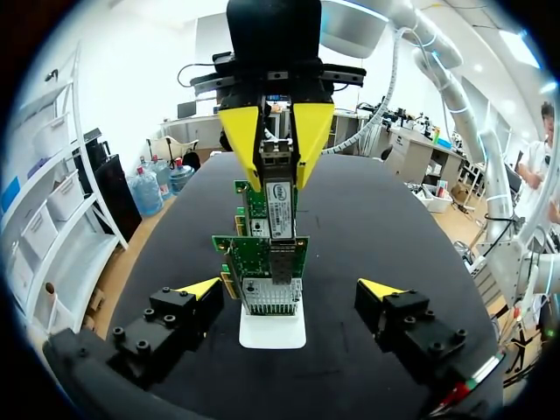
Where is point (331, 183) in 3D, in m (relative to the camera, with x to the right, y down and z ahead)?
(0.118, -0.086, 0.499)

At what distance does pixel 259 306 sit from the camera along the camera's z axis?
0.17m

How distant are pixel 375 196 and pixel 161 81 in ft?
9.89

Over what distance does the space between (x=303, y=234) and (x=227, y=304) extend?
0.604 feet

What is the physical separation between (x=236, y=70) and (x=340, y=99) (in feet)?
9.87

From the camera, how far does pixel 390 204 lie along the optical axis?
433 mm

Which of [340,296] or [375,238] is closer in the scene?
[340,296]

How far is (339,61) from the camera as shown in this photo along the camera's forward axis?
2.05 metres

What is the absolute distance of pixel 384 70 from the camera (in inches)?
78.70

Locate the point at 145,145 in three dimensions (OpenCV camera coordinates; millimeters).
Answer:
(-1843, -881, 1721)

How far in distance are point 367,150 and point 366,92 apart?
41.44 inches

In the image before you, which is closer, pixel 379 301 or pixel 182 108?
pixel 379 301

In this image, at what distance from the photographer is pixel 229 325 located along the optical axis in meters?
0.19

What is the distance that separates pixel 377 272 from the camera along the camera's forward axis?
0.883 feet

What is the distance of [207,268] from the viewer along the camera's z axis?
0.865 ft

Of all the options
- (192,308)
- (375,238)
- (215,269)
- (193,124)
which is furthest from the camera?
(193,124)

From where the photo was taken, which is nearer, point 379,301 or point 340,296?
point 379,301

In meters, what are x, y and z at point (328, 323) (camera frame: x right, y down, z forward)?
(0.052, 0.141, 0.204)

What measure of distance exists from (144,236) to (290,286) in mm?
1675

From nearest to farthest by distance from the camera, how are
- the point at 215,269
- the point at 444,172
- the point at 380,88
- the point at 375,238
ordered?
the point at 215,269, the point at 375,238, the point at 444,172, the point at 380,88

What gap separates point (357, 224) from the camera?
366mm

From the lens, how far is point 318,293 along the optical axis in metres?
0.24

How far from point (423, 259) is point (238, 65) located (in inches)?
16.39
